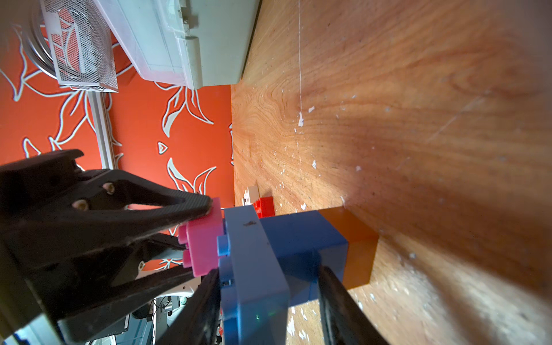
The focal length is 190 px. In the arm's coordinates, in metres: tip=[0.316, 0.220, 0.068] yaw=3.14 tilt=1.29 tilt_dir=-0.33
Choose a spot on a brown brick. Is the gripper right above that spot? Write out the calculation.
Brown brick: pixel (358, 247)
Where the gripper would land: (298, 272)
Error right in the picture ≈ 0.006 m
Error up in the picture ≈ 0.011 m
Picture right, in the arm's axes = (cos(yaw), sin(yaw)) = (cos(3.14), sin(3.14)) = (-1.000, 0.002)
Picture up, in the arm's axes = (-sin(yaw), cos(yaw)) = (-0.002, -1.000)
Move = error right * picture right + error up * picture up = 0.006 * (-1.000, 0.002) + 0.011 * (-0.002, -1.000) = (-0.006, -0.011) m
Target = tip + move = (0.316, 0.220) + (-0.006, -0.011) = (0.310, 0.209) m
Distance to move = sqrt((-0.006)^2 + (-0.011)^2) = 0.013 m
Lined up (within 0.02 m)? 0.013 < 0.02, so yes
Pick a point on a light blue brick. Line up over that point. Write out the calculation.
Light blue brick: pixel (254, 268)
Where the gripper would land: (298, 272)
Error right in the picture ≈ 0.014 m (measured parallel to the ground, though from here the point appears left of the landing spot)
Error up in the picture ≈ 0.016 m
Picture right, in the arm's axes = (cos(yaw), sin(yaw)) = (cos(3.14), sin(3.14)) = (-1.000, 0.002)
Picture up, in the arm's axes = (-sin(yaw), cos(yaw)) = (-0.002, -1.000)
Move = error right * picture right + error up * picture up = 0.014 * (-1.000, 0.002) + 0.016 * (-0.002, -1.000) = (-0.014, -0.016) m
Target = tip + move = (0.316, 0.220) + (-0.014, -0.016) = (0.302, 0.204) m
Distance to move = sqrt((-0.014)^2 + (-0.016)^2) = 0.021 m
Lined up before moving (within 0.02 m)? 0.021 >= 0.02, so no
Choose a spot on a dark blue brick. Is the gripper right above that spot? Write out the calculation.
Dark blue brick: pixel (298, 238)
Where the gripper would land: (298, 272)
Error right in the picture ≈ -0.002 m
Error up in the picture ≈ 0.016 m
Picture right, in the arm's axes = (cos(yaw), sin(yaw)) = (cos(3.14), sin(3.14)) = (-1.000, 0.002)
Picture up, in the arm's axes = (-sin(yaw), cos(yaw)) = (-0.002, -1.000)
Move = error right * picture right + error up * picture up = -0.002 * (-1.000, 0.002) + 0.016 * (-0.002, -1.000) = (0.002, -0.016) m
Target = tip + move = (0.316, 0.220) + (0.002, -0.016) = (0.318, 0.204) m
Distance to move = sqrt(0.002^2 + (-0.016)^2) = 0.016 m
Lined up (within 0.02 m)? 0.016 < 0.02, so yes
